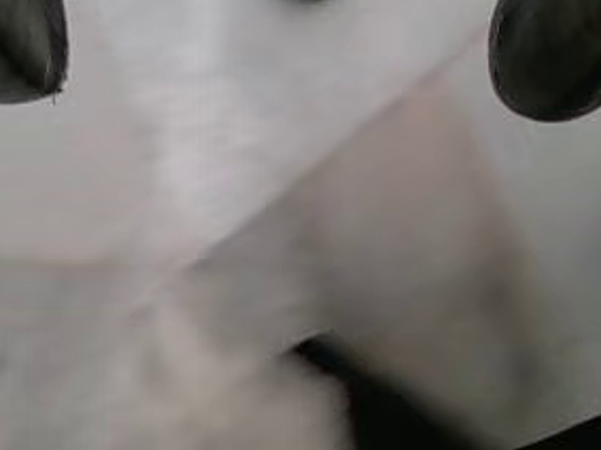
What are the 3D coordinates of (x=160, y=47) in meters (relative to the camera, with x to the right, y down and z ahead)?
(-0.100, -0.127, 0.594)

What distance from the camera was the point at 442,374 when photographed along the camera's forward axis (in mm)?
648

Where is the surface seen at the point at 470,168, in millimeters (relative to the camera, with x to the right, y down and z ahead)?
(125, -42, 627)

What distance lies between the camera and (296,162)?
2.018 ft

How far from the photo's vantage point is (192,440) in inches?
24.90

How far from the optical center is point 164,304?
618mm

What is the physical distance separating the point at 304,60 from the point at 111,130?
0.15 m

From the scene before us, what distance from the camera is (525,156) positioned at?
628 millimetres

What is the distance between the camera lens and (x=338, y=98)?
24.07 inches

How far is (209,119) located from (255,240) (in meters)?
0.09

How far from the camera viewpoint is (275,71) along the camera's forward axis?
1.983 feet

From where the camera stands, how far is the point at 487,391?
653mm

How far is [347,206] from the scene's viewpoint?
2.043ft

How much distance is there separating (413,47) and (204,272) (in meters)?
0.22

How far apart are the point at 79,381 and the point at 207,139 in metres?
0.20

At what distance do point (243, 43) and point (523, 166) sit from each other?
0.23 metres

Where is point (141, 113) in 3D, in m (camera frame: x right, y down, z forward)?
(-0.114, -0.080, 0.600)

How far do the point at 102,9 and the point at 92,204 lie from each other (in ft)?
0.46
